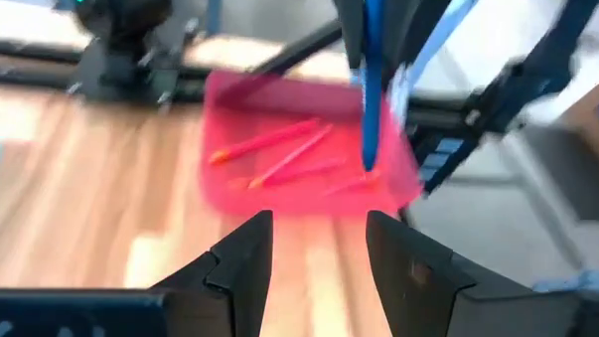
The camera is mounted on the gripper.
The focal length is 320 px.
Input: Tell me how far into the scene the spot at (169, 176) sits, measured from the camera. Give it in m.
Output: Estimated at 0.384 m.
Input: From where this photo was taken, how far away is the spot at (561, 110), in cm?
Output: It's 248.1 cm away.
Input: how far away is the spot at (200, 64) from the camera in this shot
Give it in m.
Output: Approximately 0.478 m.
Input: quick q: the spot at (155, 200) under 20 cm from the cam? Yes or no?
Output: No.
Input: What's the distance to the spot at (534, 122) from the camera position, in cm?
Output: I'd say 227.8 cm.
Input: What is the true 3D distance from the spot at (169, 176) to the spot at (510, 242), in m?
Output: About 1.681 m, straight-line.
